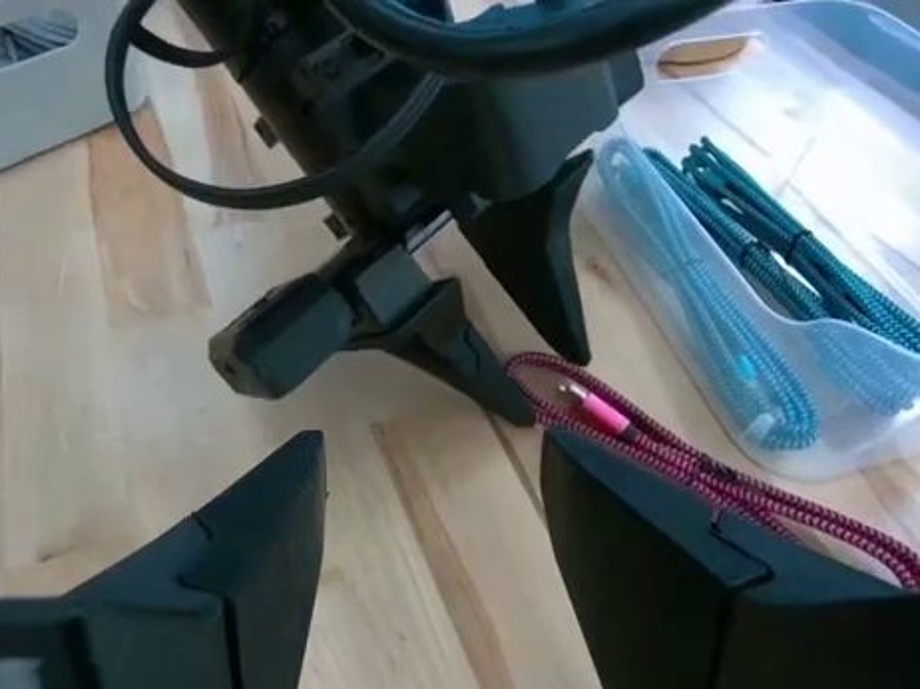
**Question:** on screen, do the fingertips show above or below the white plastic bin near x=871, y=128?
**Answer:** Below

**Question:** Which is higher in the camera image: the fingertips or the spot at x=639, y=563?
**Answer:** The fingertips

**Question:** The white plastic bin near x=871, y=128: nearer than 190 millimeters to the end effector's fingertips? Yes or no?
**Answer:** No

